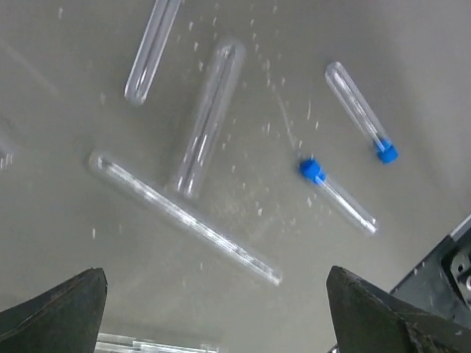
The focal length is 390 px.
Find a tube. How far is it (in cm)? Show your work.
Position in the image: (340, 81)
Edges: (329, 65), (392, 160)
Size in the image = sqrt((392 - 329)^2 + (160 - 65)^2) = 114 px
Real size: about 8.6 cm
Distance = focal length * real size / size in the image = 390 * 8.6 / 114 = 29.4 cm
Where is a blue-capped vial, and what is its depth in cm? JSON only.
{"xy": [311, 171], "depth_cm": 26.9}
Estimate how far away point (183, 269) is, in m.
0.255
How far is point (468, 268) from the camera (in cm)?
34.8
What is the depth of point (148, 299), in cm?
24.9
